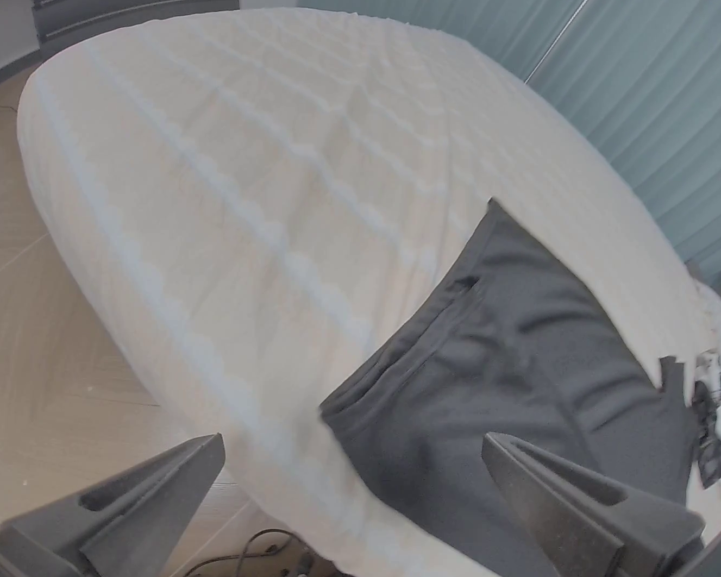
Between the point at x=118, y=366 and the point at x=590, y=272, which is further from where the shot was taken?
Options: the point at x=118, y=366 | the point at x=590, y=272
the point at x=118, y=366
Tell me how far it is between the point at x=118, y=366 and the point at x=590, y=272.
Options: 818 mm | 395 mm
818 mm
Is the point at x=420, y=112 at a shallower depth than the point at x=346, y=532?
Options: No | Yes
No
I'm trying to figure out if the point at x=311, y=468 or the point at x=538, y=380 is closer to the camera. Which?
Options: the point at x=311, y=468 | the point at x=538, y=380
the point at x=311, y=468
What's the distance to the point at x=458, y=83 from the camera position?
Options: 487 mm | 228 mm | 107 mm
487 mm
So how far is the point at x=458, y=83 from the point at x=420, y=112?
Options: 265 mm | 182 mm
265 mm
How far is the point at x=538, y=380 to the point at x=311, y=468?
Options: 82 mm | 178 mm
178 mm
